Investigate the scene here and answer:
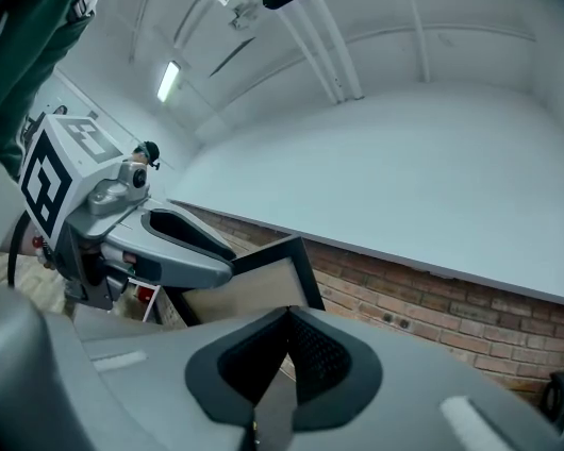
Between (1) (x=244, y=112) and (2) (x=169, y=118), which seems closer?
(1) (x=244, y=112)

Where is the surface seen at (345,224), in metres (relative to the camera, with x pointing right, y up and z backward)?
(0.285, 0.003, -0.693)

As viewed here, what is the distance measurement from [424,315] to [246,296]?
2.327 feet

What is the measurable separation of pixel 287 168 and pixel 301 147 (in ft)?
0.798

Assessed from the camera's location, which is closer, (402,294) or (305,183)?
(402,294)

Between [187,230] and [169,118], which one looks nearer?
[187,230]

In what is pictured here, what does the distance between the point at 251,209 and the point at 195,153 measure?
3715mm

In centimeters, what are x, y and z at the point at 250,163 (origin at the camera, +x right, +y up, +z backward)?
(-32.3, 63.5, -157.8)

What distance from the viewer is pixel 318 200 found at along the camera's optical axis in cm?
84.9

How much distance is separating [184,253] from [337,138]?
122.2 cm

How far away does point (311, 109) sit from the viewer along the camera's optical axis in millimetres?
1550

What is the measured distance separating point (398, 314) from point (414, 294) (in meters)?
0.105

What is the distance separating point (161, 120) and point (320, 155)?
14.017 feet

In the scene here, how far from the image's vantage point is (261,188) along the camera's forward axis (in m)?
1.221

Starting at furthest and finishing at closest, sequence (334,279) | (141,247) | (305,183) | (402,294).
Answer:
(305,183) → (334,279) → (402,294) → (141,247)

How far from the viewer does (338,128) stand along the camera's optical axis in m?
1.094

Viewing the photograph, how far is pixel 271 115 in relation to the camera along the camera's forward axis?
2133 mm

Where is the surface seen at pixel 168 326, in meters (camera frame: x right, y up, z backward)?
(-1.171, -1.018, -1.301)

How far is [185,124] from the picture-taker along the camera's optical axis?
3.232 meters

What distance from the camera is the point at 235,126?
2.651 meters

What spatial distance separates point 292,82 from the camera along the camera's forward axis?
1551 mm

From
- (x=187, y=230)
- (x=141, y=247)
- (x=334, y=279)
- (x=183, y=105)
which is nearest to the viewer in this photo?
(x=141, y=247)

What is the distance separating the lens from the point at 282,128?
164.0cm
